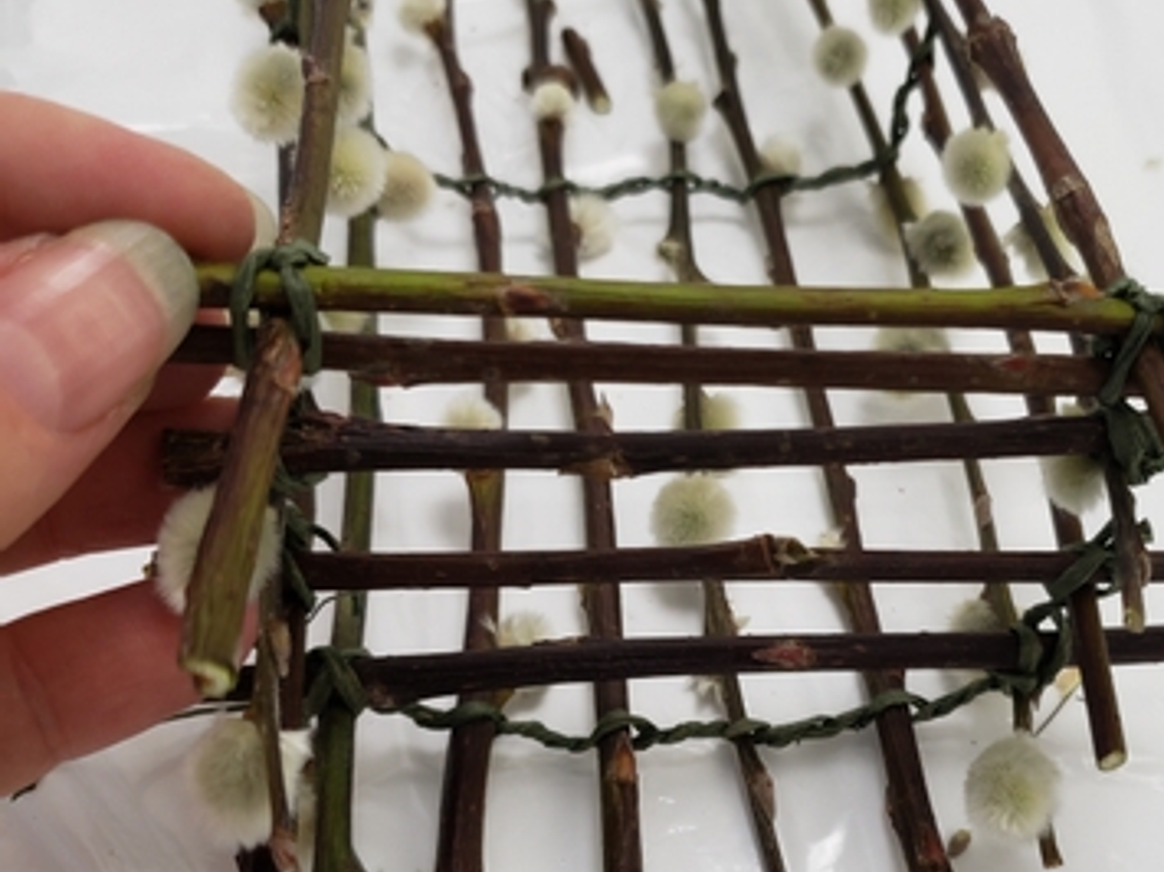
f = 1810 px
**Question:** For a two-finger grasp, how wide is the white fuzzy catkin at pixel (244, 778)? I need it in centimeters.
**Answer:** Maybe 1.2 centimeters.

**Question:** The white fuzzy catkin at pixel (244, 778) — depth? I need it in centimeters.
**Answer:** 19.6 centimeters.

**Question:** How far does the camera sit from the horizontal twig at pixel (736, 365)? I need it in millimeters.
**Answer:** Estimated at 185 millimeters.

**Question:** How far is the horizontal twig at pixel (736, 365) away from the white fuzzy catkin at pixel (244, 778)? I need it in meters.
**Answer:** Around 0.069 meters.

